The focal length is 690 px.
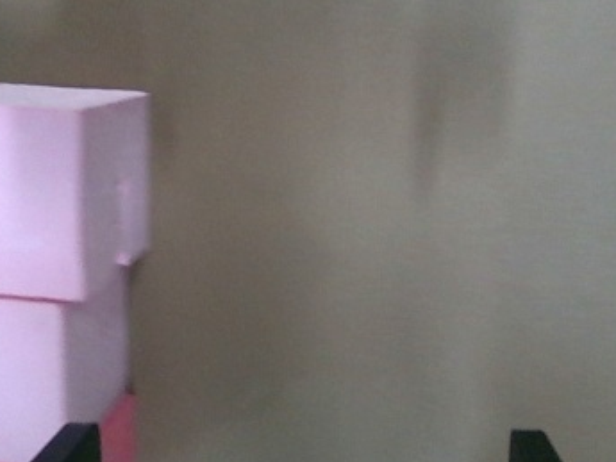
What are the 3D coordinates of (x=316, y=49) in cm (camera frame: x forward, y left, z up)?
(24.8, -0.3, 6.6)

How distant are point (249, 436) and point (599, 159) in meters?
0.18

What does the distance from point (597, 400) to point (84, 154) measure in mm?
205

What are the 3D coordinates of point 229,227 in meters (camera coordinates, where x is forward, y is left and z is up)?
(0.272, 0.030, 0.002)

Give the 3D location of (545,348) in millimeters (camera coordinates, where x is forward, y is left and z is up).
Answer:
(259, -90, -45)

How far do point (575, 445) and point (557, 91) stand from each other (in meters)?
0.14

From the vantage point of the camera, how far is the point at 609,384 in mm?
258

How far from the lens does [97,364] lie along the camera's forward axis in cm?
26.1

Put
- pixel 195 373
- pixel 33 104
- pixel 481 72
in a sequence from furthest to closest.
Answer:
pixel 195 373, pixel 481 72, pixel 33 104

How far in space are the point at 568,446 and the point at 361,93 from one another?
0.16 m

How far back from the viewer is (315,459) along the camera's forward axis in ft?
0.95

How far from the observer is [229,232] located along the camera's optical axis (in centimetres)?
27.2

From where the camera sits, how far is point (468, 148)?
246mm

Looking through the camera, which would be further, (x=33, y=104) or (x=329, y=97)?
(x=329, y=97)

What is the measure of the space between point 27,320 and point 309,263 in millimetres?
101

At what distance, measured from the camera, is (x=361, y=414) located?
0.28 meters

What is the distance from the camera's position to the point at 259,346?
0.925 ft

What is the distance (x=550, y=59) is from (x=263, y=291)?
138 millimetres

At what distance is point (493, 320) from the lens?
0.26 metres

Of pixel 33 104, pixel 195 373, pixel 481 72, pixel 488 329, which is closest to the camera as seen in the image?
pixel 33 104

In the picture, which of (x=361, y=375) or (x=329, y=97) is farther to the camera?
(x=361, y=375)

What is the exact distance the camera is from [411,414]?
0.908 ft

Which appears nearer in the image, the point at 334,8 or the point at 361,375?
the point at 334,8
